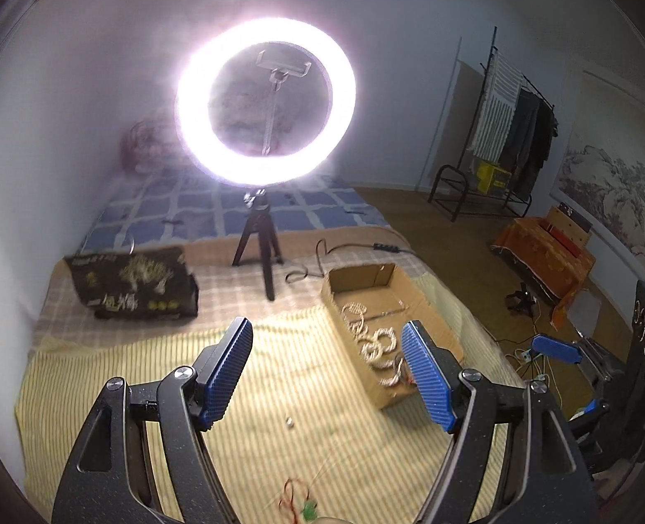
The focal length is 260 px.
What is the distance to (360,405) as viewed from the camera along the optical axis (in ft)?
1.11

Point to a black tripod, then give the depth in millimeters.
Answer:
[266,245], 453 millimeters

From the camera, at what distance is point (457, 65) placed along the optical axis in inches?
57.84

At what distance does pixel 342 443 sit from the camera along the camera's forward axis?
0.944ft

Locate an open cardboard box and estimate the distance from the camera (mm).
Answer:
[357,273], 509 mm

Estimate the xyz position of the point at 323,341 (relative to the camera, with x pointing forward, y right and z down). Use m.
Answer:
(0.422, 0.002, 0.136)

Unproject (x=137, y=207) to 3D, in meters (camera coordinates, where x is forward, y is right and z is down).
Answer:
(0.687, -0.625, -0.182)

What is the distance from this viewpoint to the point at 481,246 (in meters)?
1.58

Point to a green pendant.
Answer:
[309, 511]

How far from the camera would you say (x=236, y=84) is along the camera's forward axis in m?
0.27

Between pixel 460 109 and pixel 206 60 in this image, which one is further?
pixel 460 109

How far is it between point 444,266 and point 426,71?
153.6 cm

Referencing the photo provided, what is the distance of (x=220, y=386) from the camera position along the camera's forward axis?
80 mm

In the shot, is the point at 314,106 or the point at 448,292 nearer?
the point at 314,106

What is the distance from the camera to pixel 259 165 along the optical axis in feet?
1.19

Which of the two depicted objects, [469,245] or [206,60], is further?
[469,245]

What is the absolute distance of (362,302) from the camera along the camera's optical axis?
504 mm

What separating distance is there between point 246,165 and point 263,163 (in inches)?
1.04

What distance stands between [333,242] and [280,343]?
34.2cm

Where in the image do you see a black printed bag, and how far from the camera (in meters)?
[134, 281], 0.330 meters

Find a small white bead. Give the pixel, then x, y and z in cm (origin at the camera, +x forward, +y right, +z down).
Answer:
[289,422], at (30.0, -4.6, 22.0)

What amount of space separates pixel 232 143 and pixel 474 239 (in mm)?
1810
